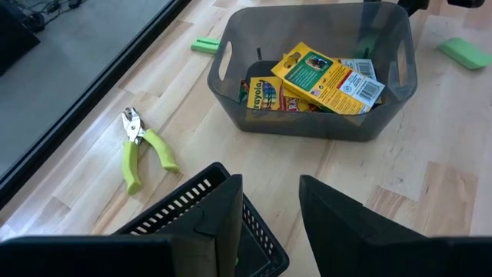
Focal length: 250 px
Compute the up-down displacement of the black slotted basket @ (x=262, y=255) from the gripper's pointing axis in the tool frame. Down: 133 mm.
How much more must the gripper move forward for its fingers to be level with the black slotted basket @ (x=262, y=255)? 94 mm.
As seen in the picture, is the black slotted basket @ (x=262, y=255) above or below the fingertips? Below.
